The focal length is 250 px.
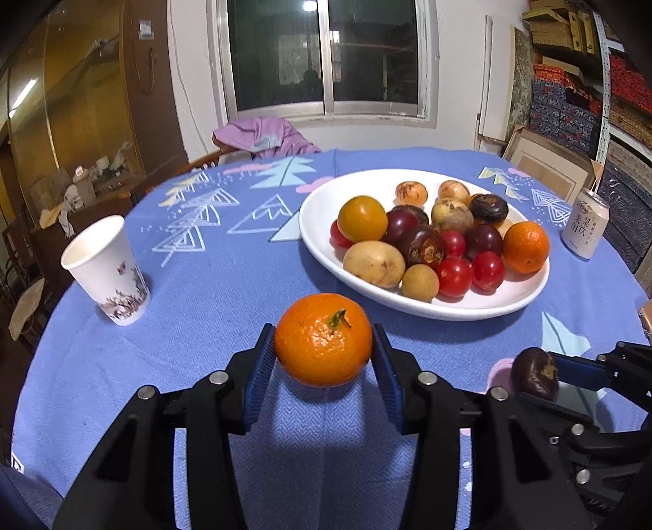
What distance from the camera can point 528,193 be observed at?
0.35 metres

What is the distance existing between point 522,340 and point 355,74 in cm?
142.9

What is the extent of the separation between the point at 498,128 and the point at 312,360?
5.505 feet

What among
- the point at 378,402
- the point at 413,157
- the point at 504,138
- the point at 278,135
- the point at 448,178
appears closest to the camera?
the point at 378,402

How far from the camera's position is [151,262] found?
24.8 centimetres

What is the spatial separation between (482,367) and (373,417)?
3.30 inches

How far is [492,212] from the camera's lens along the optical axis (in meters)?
0.20

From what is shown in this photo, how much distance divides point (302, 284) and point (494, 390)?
0.17 meters

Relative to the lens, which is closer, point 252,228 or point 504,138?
point 252,228

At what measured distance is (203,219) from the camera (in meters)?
0.31

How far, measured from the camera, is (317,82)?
1.08 meters

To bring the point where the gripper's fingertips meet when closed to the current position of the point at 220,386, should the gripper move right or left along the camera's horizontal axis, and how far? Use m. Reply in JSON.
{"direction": "left", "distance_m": 0.033}

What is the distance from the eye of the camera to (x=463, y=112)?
3.444ft

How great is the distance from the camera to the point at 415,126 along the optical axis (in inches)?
44.89

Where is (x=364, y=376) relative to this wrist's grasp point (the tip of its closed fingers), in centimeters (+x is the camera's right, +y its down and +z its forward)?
(2.6, 3.2, 1.4)

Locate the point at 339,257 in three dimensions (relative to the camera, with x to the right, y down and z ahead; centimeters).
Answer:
(1.5, -0.9, 21.5)

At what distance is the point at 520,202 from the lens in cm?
32.4

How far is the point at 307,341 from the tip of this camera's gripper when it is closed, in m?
0.03

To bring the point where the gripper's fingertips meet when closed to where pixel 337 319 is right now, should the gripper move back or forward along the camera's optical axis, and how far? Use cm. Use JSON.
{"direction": "back", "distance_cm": 2.8}

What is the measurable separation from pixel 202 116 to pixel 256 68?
0.40 meters

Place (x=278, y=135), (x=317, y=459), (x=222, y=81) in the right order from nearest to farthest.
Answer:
(x=317, y=459) < (x=278, y=135) < (x=222, y=81)

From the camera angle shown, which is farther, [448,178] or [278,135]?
[278,135]

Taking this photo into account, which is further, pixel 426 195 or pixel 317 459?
pixel 426 195

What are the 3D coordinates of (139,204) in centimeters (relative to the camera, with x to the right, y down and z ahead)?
(-35.1, -12.3, 37.8)

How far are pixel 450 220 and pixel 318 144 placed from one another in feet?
3.83

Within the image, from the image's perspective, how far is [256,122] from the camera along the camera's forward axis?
893 mm

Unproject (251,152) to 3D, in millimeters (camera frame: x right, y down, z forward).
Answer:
(-294, -484, 937)
